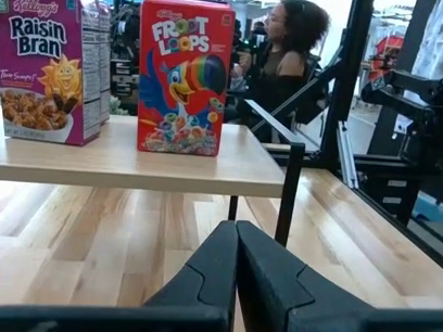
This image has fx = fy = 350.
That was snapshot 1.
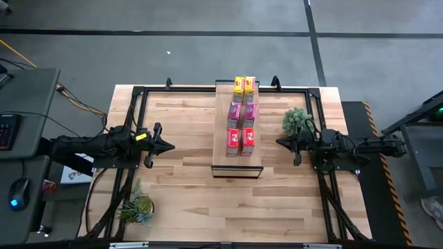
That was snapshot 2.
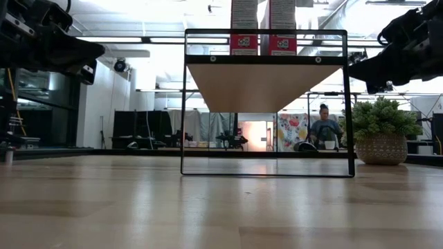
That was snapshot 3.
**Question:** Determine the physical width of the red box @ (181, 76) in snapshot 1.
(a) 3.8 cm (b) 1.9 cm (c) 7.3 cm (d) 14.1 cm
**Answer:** c

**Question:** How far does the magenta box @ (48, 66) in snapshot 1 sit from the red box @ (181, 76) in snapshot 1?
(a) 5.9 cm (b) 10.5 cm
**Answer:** b

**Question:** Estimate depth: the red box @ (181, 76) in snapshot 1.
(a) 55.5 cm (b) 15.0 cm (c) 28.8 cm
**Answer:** c

